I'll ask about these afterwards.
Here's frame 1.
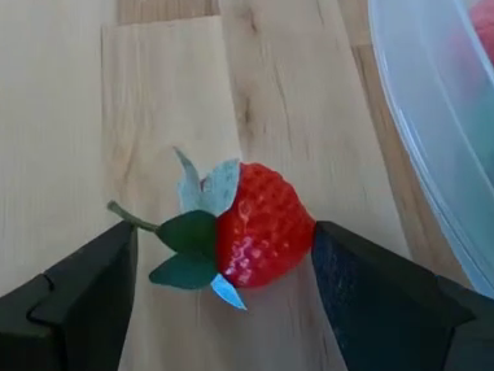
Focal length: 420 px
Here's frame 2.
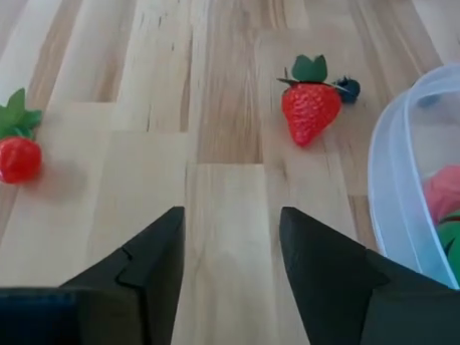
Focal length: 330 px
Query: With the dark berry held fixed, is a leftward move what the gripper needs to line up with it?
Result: no
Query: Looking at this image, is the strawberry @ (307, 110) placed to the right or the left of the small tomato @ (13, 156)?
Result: right
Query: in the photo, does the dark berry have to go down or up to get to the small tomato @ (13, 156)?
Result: down
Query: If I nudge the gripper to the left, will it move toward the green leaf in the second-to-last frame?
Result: yes
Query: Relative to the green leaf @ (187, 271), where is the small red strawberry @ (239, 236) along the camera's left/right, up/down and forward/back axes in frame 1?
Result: right by 1.3 centimetres; up by 1.0 centimetres; back by 0.7 centimetres
